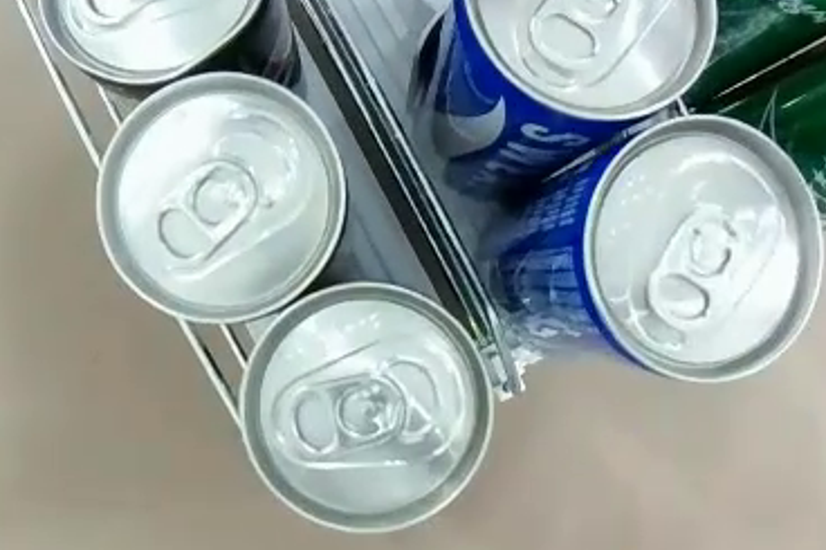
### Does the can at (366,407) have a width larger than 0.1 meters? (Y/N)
N.

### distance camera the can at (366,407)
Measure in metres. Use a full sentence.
The can at (366,407) appears at a camera distance of 0.165 meters.

